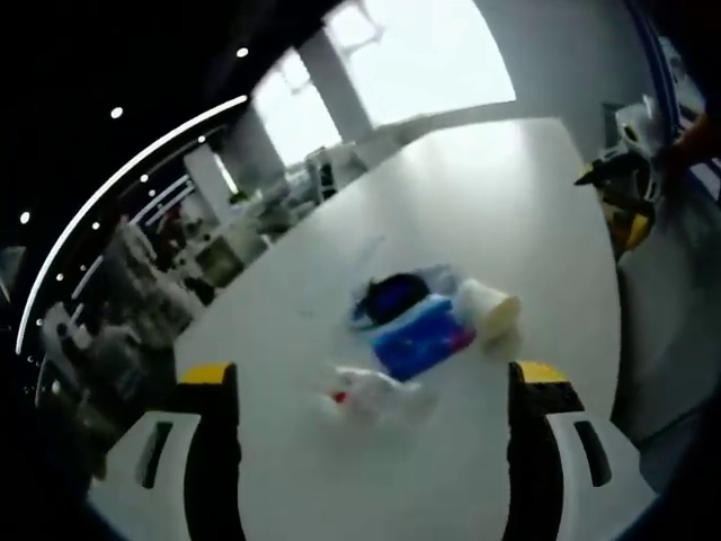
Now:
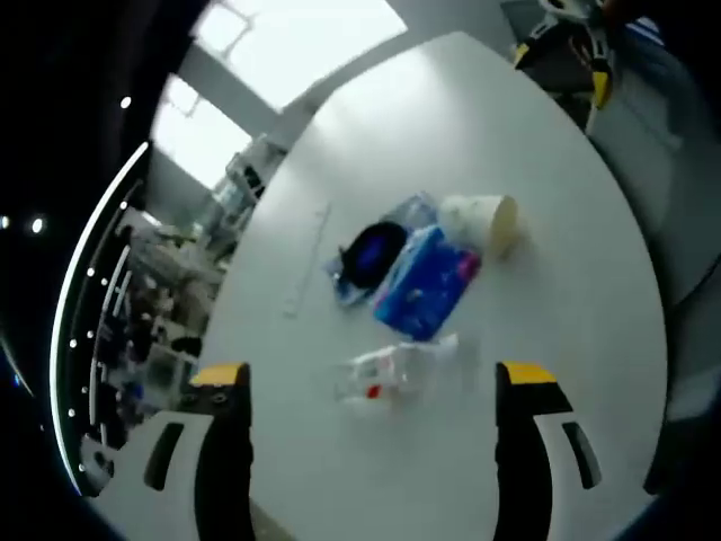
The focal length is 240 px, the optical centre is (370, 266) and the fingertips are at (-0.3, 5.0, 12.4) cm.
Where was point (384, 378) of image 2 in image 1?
[353, 391]
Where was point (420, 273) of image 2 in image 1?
[420, 328]
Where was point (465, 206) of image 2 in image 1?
[478, 292]
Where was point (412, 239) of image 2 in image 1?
[427, 300]
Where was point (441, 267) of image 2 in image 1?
[438, 331]
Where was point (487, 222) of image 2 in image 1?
[486, 311]
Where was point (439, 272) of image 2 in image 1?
[436, 334]
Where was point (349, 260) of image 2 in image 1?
[373, 293]
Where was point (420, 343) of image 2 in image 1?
[394, 379]
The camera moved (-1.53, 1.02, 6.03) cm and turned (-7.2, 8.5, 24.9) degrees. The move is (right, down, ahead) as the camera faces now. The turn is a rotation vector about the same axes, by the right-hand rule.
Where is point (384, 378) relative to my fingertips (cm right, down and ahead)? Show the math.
In image 1: (353, 391)
Lens distortion: too large to triangulate
Estimated depth: about 22.2 cm
Right of the camera: about 1.4 cm
Down from the camera: about 11.3 cm
Offset = (right, down, depth) - fingertips = (1.4, 11.3, 22.2) - (-0.3, 5.0, 12.4) = (1.7, 6.3, 9.8) cm
Would the fingertips close on that exact spot? no
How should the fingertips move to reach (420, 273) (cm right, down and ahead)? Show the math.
In image 1: (420, 328)
Lens distortion: too large to triangulate
Estimated depth: about 27.4 cm
Right of the camera: about 5.9 cm
Down from the camera: about 0.8 cm
Offset = (right, down, depth) - fingertips = (5.9, 0.8, 27.4) - (-0.3, 5.0, 12.4) = (6.2, -4.2, 15.0) cm
Would the fingertips close on that exact spot? no
